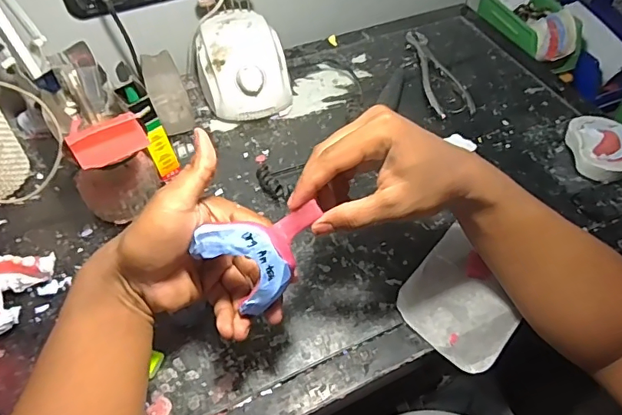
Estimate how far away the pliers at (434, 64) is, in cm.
70.0
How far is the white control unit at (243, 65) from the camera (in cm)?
63.1
